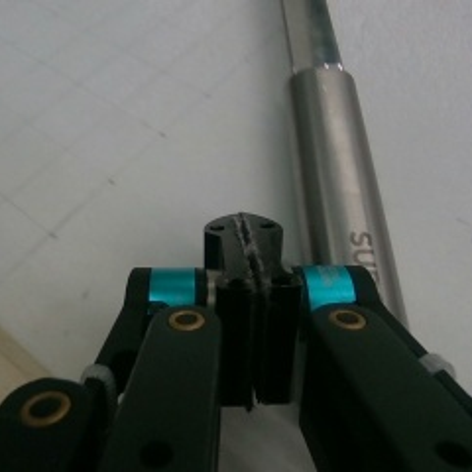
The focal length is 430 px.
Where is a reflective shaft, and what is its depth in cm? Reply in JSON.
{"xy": [341, 207], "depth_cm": 11.2}
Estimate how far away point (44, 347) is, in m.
0.105
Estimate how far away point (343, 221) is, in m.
0.110
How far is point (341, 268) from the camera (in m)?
0.080
